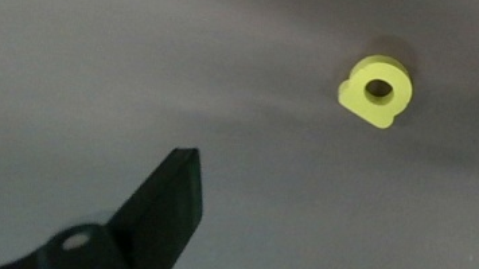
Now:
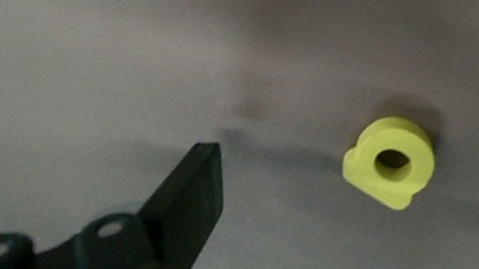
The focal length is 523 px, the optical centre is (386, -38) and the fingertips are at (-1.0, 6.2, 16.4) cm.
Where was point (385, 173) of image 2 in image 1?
[372, 98]
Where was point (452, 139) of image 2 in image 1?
[428, 74]
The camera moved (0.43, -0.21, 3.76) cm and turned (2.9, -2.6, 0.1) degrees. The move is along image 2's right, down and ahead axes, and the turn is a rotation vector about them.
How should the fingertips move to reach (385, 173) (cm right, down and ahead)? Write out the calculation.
In image 1: (372, 98)
Lens distortion: small
Corrected for the turn = (372, 98) rotated by (-2.9, 2.6, -0.1) degrees = (396, 127)
Shift in y = 127 − 173 = -46 px
Pixels from centre = 127 − (-38) = 165 px
Depth = (focal length × move down − pixels from centre × move ahead) ÷ shift = (523 × (-0.21) − 165 × 3.76) ÷ (-46) = (-109.83 − 620.4) ÷ (-46) = -730.23 ÷ (-46) = 15.9 cm
Right of the camera = (x − centre x) × depth ÷ focal length = (385 − 386) × 15.9 ÷ 523 = 0.0 cm
Down from the camera = (y − centre y) × depth ÷ focal length = (173 − (-38)) × 15.9 ÷ 523 = 6.4 cm
Offset = (right, down, depth) − fingertips = (0.0, 6.4, 15.9) − (-1.0, 6.2, 16.4) = (1.0, 0.2, -0.5) cm
Is that point where the fingertips would close? yes
